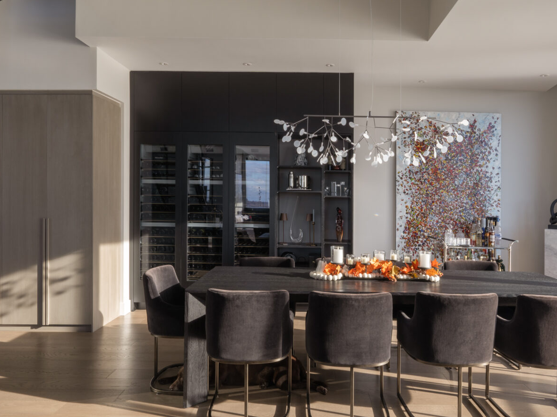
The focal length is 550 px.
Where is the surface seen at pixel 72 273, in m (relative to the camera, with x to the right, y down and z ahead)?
(-1.98, 0.62, 5.48)

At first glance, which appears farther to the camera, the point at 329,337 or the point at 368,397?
the point at 368,397

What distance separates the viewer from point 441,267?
15.7 feet

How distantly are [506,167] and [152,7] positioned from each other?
450 centimetres

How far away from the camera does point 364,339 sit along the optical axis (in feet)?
10.2

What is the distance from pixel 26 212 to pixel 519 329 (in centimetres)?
451

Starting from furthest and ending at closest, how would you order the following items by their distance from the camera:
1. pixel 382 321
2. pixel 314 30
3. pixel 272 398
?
pixel 314 30, pixel 272 398, pixel 382 321

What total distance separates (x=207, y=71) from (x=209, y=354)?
3.83 metres

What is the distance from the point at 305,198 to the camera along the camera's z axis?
6498 millimetres

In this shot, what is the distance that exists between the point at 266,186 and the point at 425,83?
2262 millimetres

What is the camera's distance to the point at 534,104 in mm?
6660

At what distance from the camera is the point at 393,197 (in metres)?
6.70

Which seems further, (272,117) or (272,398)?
(272,117)

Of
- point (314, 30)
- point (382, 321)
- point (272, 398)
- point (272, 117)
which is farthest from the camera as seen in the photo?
point (272, 117)

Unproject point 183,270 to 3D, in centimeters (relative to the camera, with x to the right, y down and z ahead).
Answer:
(-106, 70, 632)

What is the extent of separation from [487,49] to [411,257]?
203 centimetres

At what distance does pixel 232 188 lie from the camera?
626 centimetres

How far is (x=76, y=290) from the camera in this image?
18.0 feet

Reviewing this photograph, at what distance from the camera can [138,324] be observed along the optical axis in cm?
581

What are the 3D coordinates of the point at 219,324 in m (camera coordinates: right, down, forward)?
(-0.33, 0.66, 3.20)

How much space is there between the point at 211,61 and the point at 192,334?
310cm

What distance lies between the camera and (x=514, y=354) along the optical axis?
10.4 feet

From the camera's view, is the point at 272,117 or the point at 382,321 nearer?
the point at 382,321
